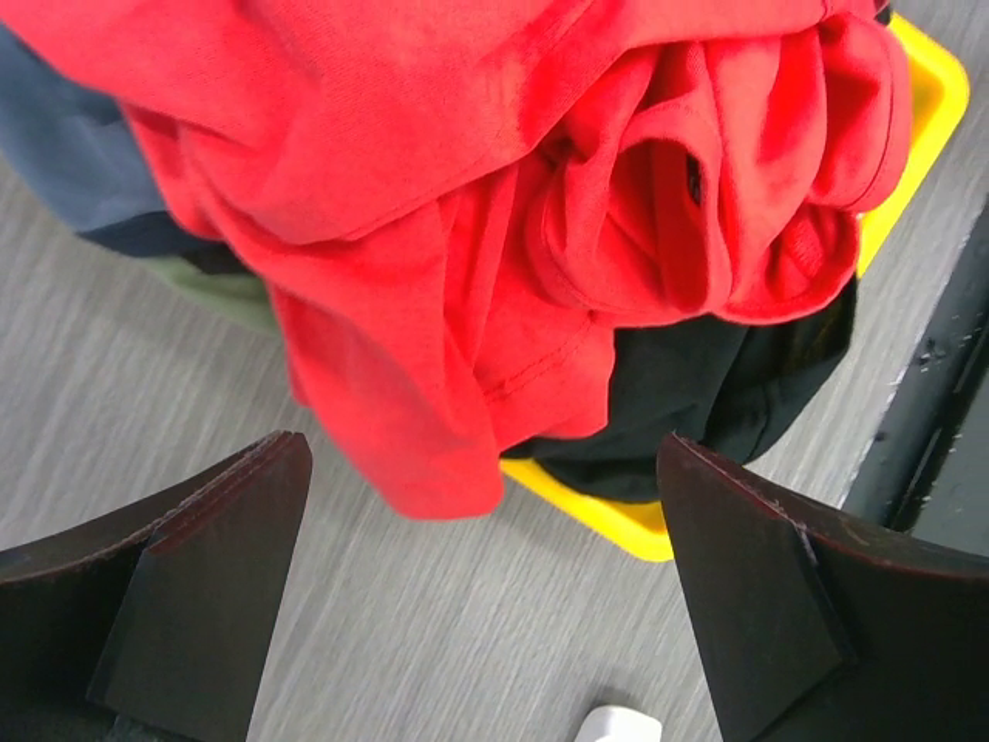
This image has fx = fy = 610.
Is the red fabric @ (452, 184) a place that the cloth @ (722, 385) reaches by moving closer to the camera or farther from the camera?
closer
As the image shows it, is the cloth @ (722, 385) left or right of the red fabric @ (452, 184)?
right
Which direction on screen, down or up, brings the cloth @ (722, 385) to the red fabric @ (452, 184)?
up
